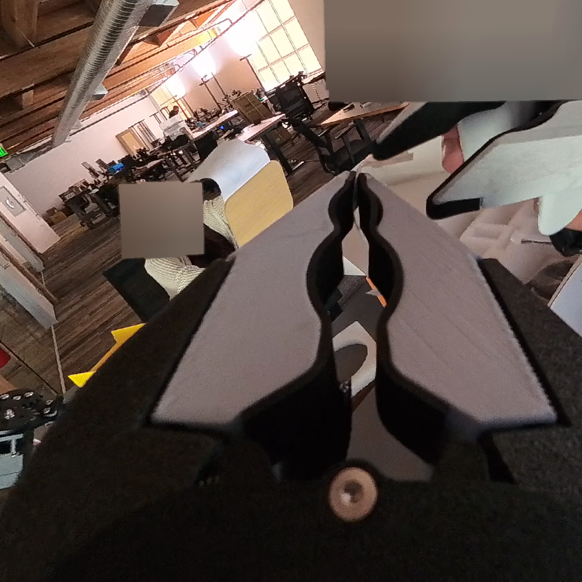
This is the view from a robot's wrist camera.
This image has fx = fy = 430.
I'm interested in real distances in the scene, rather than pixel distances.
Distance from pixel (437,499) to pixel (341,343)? approx. 63.5 centimeters
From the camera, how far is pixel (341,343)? approx. 68.3 centimeters
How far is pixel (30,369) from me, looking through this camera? approx. 386.9 centimeters
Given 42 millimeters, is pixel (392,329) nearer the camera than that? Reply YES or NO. NO
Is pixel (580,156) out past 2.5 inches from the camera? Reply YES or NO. YES
